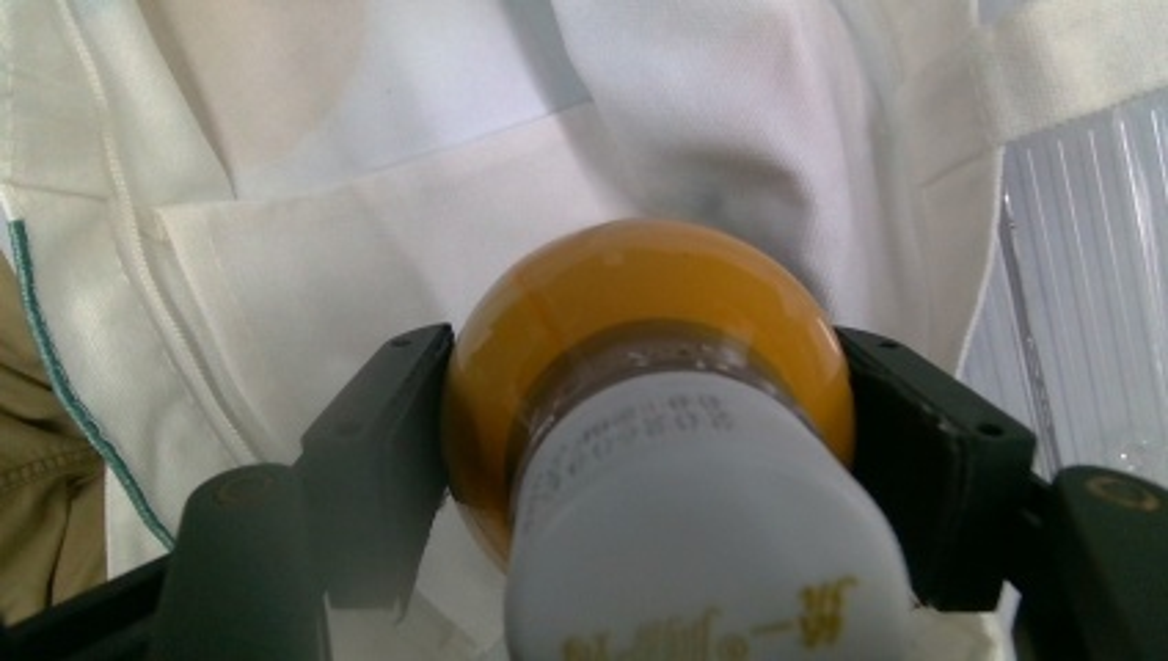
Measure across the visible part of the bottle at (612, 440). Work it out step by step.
True size ≈ 5.9 cm
Opposite edges: (444, 442), (852, 438)
Apparent size = √((852 - 444)² + (442 - 438)²) = 408 px
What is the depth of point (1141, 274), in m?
0.206
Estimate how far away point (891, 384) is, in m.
0.082
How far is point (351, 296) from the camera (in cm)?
19.9
